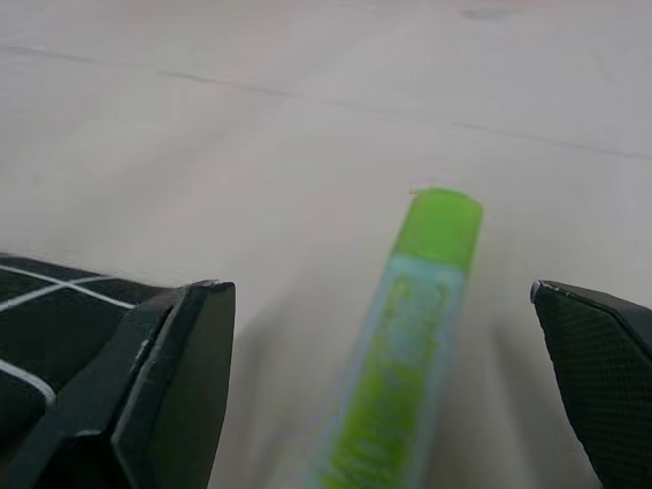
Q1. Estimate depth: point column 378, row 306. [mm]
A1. 122 millimetres

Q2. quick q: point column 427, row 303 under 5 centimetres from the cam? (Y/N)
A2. N

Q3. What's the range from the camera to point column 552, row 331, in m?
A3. 0.090 metres

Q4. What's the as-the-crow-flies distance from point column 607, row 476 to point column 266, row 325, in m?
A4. 0.083 metres

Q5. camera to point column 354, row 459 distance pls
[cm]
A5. 9.3 centimetres

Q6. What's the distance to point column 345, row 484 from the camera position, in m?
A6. 0.090 metres

